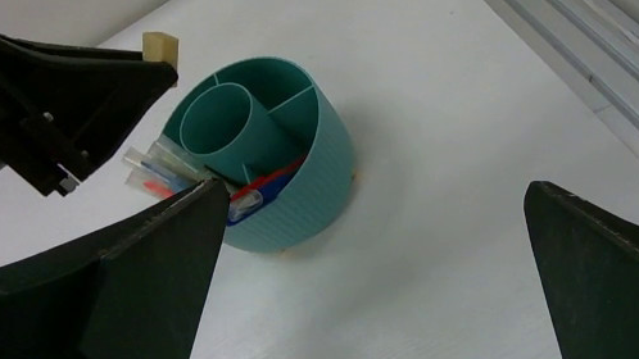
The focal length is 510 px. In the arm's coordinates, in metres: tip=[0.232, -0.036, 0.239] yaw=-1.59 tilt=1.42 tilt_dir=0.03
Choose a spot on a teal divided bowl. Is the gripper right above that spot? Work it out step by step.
Teal divided bowl: pixel (295, 104)
Going straight down, the gripper lands at: (490, 328)
Error right in the picture: about -0.118 m
Error up in the picture: about 0.156 m
Picture right, in the arm's axes = (cos(yaw), sin(yaw)) = (cos(-1.59), sin(-1.59)) = (-0.019, -1.000)
Picture up, in the arm's axes = (-sin(yaw), cos(yaw)) = (1.000, -0.019)
Move = error right * picture right + error up * picture up = -0.118 * (-0.019, -1.000) + 0.156 * (1.000, -0.019) = (0.158, 0.115) m
New position = tip + move = (0.232, -0.036) + (0.158, 0.115) = (0.390, 0.079) m
Distance to move = sqrt(0.158^2 + 0.115^2) = 0.195 m
Lined up (within 0.02 m)? 0.195 >= 0.02, so no
